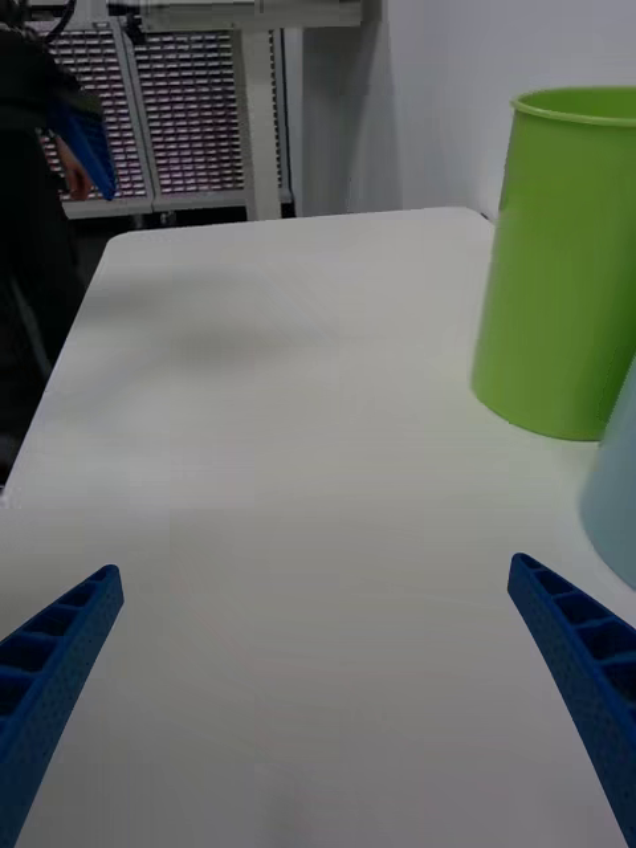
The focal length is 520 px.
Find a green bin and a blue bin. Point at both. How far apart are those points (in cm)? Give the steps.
Green bin: pixel (563, 259), depth ≈ 33.4 cm
Blue bin: pixel (615, 497), depth ≈ 30.1 cm
Offset across the image ≈ 15.1 cm
Depth offset = 33.4 - 30.1 = 3.3 cm
Distance = √(offset across the image² + depth offset²) = √(15.1² + 3.3²) = 15.5 cm
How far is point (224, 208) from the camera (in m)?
3.52
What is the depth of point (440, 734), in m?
0.25
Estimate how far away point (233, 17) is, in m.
1.25
